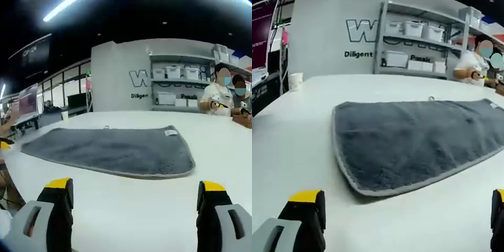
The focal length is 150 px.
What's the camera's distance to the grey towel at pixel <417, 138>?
Approx. 27.9 cm.
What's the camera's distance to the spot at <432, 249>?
Approx. 10.0 cm.
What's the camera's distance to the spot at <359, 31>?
Approx. 230.4 cm.
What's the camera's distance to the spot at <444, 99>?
Approx. 58.1 cm.
